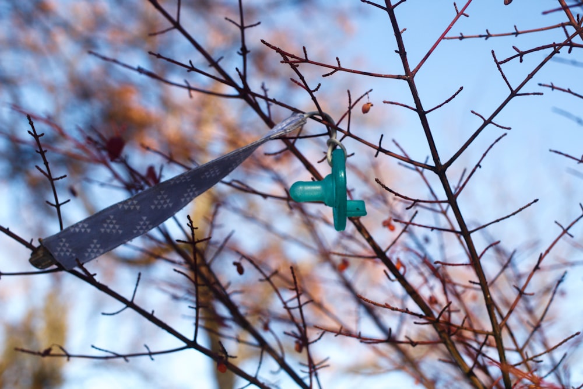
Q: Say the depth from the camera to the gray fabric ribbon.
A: About 37.8 cm.
